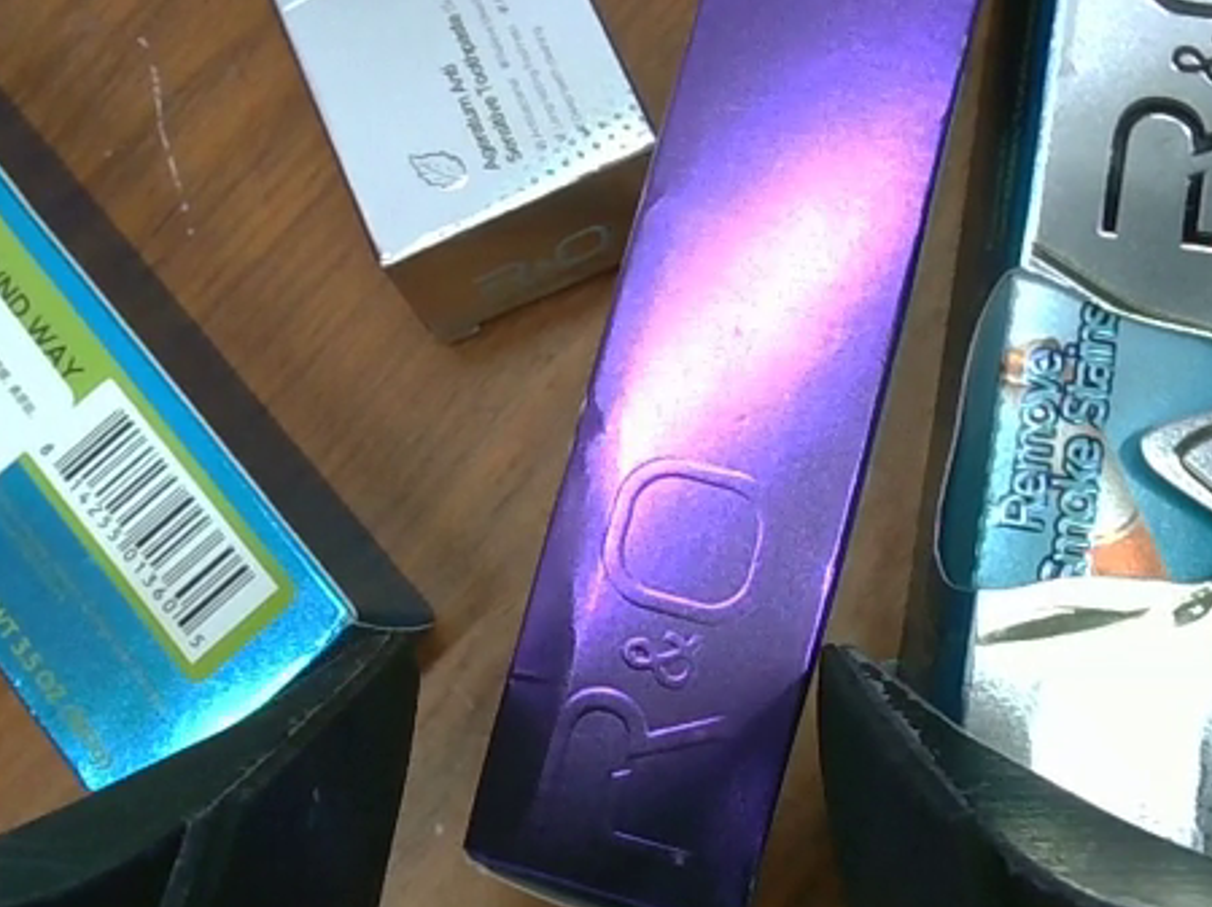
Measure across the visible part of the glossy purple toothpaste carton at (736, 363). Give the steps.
Actual size ≈ 3.8 cm
Opposite edges: (608, 329), (879, 401)
Apparent size = √((879 - 608)² + (401 - 329)²) = 280 px
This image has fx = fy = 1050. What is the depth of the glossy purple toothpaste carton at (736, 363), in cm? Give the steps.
Distance = focal length × actual size / apparent size = 1050 × 3.8 / 280 = 14.2 cm
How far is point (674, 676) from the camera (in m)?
0.14
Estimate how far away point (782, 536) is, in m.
0.14
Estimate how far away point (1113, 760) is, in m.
0.14
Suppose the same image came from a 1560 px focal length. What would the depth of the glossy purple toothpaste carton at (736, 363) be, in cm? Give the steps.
Distance = focal length × actual size / apparent size = 1560 × 3.8 / 280 = 21.2 cm
